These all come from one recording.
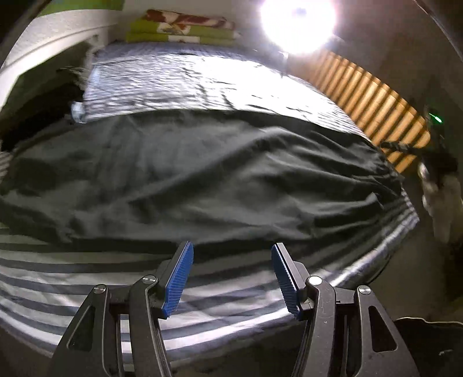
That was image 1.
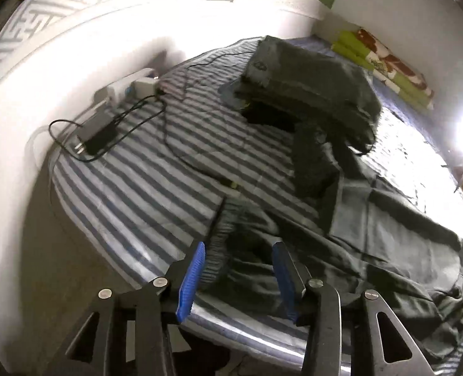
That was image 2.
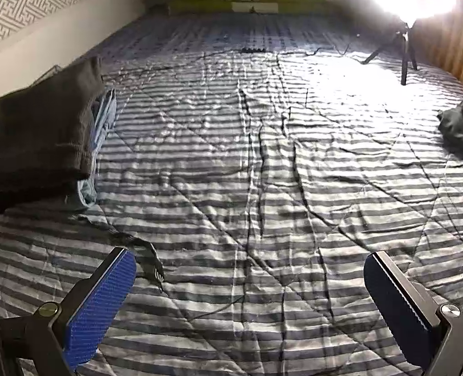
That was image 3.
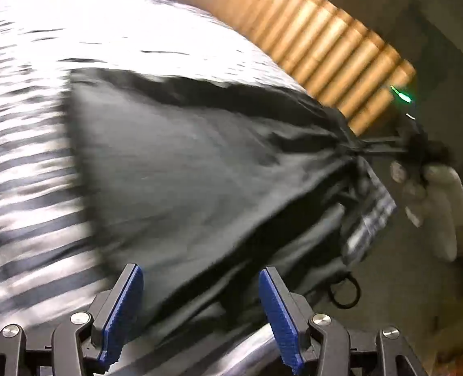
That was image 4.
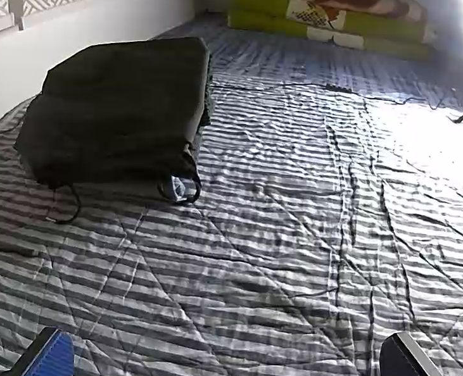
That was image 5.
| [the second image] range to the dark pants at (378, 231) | 262 mm |
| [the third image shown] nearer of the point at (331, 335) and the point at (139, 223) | the point at (331, 335) |
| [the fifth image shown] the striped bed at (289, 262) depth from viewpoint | 511 mm |
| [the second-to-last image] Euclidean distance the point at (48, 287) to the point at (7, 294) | 29 mm |
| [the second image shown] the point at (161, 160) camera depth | 291 mm |
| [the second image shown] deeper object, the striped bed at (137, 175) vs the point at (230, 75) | the point at (230, 75) |
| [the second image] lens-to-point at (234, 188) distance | 283 mm |
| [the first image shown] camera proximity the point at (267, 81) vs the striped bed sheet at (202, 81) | the striped bed sheet at (202, 81) |
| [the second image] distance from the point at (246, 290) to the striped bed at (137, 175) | 221 mm |
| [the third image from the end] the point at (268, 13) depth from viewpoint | 1168 mm |
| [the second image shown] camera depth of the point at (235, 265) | 215 mm |
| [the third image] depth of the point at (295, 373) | 233 mm |
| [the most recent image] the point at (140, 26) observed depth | 1438 mm |
